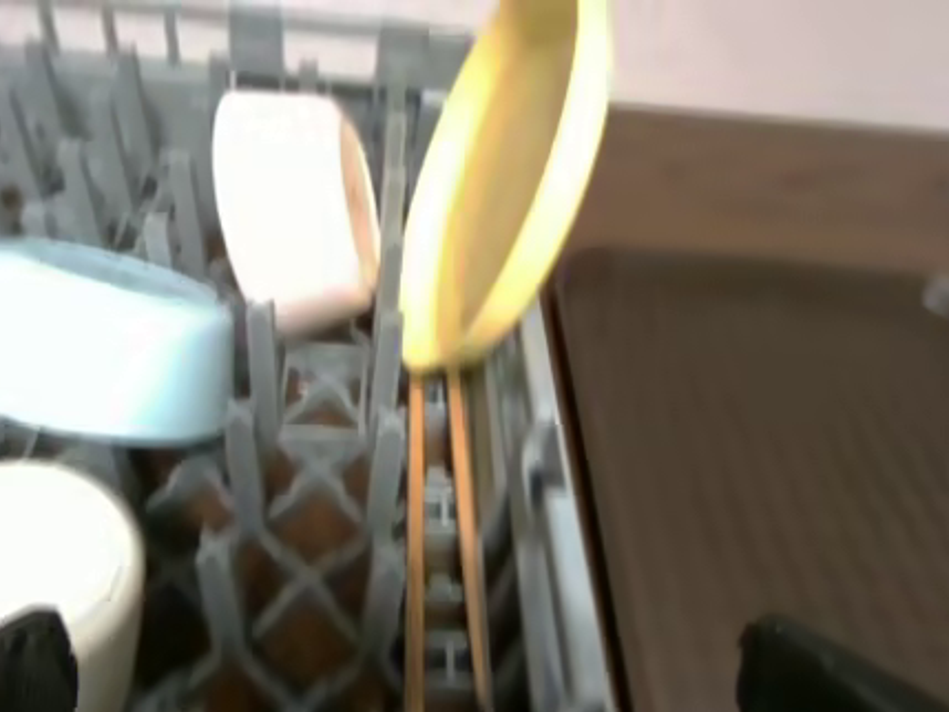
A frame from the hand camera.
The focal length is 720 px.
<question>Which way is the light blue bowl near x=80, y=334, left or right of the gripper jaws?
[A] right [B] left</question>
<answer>[B] left</answer>
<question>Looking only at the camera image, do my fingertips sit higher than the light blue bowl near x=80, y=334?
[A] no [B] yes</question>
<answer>[A] no</answer>
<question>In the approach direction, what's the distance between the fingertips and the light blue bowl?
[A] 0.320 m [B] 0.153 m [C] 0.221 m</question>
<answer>[B] 0.153 m</answer>
